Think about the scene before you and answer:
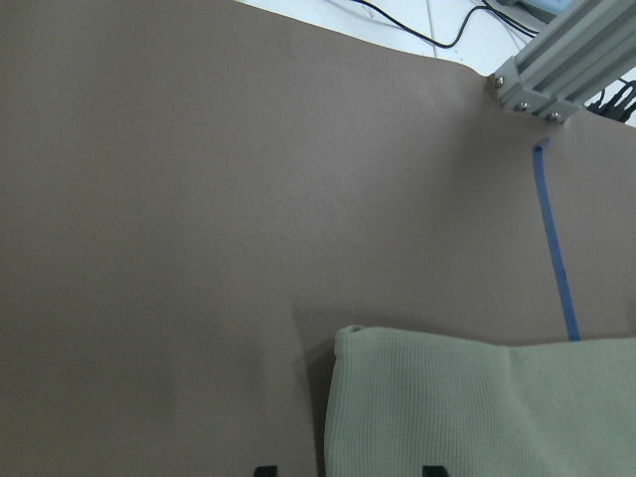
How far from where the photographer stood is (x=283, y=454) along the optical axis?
0.688ft

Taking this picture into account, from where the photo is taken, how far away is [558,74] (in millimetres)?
327

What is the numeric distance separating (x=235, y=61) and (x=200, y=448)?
8.48 inches

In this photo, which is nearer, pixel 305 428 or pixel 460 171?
pixel 305 428

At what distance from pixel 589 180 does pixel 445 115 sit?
13.8 centimetres

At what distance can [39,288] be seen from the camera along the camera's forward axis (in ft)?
0.648

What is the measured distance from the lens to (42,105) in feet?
0.744

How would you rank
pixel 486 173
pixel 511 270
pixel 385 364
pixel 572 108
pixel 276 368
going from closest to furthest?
pixel 276 368, pixel 385 364, pixel 511 270, pixel 486 173, pixel 572 108

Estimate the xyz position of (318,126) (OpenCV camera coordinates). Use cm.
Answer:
(0.0, -7.1, 28.7)

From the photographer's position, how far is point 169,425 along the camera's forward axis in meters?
0.197

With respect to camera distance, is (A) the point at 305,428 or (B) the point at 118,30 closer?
(A) the point at 305,428

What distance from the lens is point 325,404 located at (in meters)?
0.225

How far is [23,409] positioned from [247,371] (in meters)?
0.091

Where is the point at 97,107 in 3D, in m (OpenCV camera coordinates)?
(-0.113, -0.069, 0.237)

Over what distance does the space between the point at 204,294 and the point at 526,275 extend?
0.691ft

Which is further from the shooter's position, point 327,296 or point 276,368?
point 327,296

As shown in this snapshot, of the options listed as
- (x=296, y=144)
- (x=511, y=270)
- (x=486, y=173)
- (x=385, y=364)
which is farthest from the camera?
(x=486, y=173)

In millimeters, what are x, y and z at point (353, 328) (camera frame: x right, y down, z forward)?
(18, 46, 245)

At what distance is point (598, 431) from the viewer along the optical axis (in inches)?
11.05

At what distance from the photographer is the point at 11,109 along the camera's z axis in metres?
0.220

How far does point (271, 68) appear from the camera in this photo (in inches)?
11.42

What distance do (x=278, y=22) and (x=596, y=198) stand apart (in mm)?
277

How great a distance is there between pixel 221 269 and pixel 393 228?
108 millimetres
